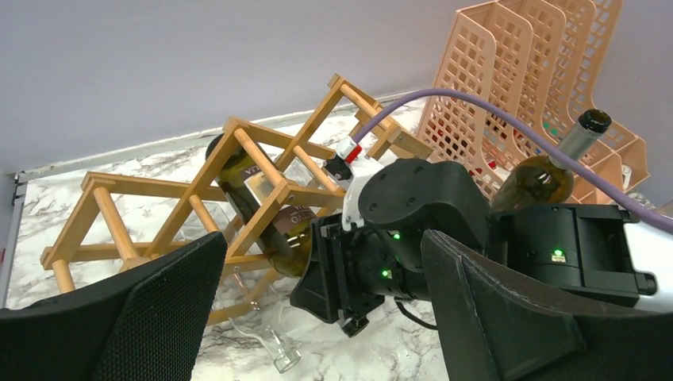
From the camera's point of view, which is nearer: the surface at column 181, row 33 or the surface at column 308, row 218?
Answer:
surface at column 308, row 218
What's the camera depth reading for the surface at column 599, row 155 in millimeters?
Answer:
644
Which one is less deep in the scene, the surface at column 145, row 194 or the surface at column 67, row 21?
Answer:
surface at column 145, row 194
